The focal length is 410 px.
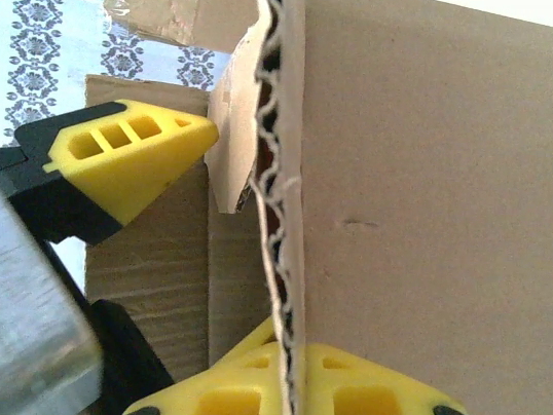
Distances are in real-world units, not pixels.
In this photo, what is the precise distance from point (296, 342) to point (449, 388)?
0.087 metres

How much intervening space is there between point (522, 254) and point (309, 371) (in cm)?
9.6

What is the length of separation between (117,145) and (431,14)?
0.115 m

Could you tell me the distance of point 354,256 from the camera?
11.1 cm

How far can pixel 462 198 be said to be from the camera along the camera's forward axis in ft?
0.404

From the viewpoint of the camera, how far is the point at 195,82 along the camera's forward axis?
79.3cm

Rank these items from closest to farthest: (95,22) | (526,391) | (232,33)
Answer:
(526,391), (232,33), (95,22)

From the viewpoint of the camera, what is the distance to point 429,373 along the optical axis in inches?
4.75

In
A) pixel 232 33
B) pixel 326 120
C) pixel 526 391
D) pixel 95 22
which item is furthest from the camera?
pixel 95 22

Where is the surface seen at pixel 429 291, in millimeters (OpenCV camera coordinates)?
(46, 25, 120)

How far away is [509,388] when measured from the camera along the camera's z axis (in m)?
0.133

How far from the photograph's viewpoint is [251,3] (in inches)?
12.30

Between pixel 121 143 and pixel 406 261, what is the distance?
0.359 feet

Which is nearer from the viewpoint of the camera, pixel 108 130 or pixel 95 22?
pixel 108 130

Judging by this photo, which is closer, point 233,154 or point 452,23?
point 452,23

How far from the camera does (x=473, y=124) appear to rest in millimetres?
123

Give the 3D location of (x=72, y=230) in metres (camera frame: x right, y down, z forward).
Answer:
(-0.078, 0.009, 0.156)

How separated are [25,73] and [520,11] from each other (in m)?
0.721

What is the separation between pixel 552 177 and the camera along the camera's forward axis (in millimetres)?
133

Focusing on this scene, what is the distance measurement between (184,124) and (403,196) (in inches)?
3.56

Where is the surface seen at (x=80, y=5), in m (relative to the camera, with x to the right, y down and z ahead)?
(-0.343, -0.354, 0.715)

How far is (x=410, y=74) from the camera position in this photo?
11.6cm

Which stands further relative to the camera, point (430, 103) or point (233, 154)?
point (233, 154)
